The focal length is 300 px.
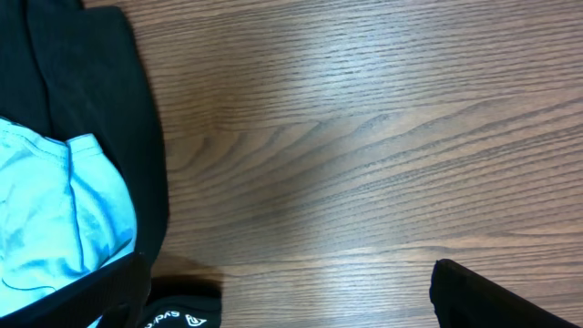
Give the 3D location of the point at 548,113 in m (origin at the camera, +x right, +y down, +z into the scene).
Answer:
(0.207, -0.041, 0.236)

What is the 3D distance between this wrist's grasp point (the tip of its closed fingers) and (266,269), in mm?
193

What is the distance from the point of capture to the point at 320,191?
25.5cm

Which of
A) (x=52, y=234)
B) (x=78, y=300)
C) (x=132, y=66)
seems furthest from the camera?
(x=52, y=234)

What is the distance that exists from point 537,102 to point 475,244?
13.0 cm

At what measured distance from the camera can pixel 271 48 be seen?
22.6cm

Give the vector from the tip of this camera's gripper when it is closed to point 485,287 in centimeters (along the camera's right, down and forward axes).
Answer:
(4.8, -0.4, -2.4)

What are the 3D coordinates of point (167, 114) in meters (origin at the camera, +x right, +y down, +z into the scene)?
(-0.102, -0.041, 0.240)

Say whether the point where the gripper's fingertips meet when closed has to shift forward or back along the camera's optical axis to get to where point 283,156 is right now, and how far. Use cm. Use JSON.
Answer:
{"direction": "forward", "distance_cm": 15.2}

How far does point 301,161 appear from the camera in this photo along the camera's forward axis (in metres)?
0.249

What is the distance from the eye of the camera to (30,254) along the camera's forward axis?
0.245m

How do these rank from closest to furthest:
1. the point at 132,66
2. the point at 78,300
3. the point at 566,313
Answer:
1. the point at 78,300
2. the point at 132,66
3. the point at 566,313

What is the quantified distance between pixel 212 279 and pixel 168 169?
0.112 m

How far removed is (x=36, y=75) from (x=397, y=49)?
10.75 inches

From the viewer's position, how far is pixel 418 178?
0.825 ft

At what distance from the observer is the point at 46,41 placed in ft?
0.692

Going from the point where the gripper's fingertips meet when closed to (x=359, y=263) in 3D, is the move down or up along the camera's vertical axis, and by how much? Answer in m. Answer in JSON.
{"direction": "down", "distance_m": 0.058}

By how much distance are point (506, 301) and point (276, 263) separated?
0.227m

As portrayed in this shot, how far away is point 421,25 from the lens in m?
0.220

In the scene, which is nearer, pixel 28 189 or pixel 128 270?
pixel 128 270

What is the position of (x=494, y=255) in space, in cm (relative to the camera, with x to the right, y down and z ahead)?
(18.6, 8.4, 27.0)

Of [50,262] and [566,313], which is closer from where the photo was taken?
[50,262]

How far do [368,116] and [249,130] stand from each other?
0.097m

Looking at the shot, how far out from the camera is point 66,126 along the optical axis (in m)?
0.229

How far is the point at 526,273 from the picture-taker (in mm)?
275

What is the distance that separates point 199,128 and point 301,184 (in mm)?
96
